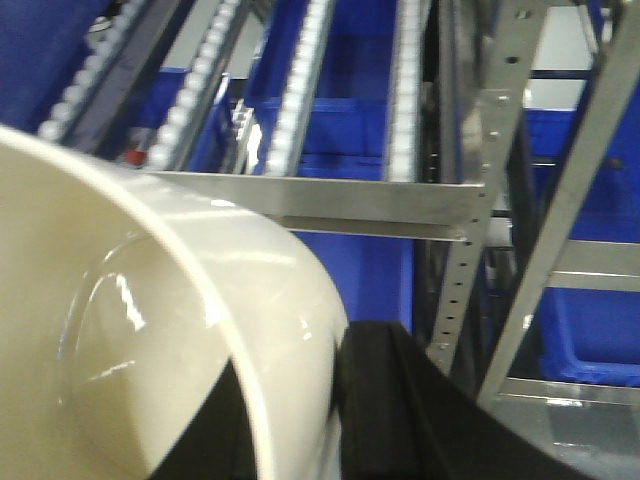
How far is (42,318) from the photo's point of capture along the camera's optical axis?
150mm

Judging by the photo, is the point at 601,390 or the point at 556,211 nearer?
the point at 556,211

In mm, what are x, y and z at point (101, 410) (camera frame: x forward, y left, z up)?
(157, 69, -58)

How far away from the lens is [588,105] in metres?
0.539

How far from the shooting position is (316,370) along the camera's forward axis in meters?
0.092

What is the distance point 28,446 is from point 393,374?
117 mm

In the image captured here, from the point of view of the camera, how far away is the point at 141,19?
2.741 feet

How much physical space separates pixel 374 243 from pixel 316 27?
410 millimetres

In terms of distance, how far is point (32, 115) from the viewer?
26.45 inches

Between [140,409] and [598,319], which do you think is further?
[598,319]

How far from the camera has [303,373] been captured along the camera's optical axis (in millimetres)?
87

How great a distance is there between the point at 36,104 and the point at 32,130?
3.7 cm

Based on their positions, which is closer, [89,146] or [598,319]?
[89,146]

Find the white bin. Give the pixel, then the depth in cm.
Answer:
(151,301), 15.8 cm

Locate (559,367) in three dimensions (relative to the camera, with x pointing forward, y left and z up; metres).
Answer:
(1.005, -0.473, -0.283)

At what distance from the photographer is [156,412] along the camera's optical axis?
15.5 centimetres

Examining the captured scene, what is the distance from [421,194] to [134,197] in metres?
0.493

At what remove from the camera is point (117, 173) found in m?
0.090
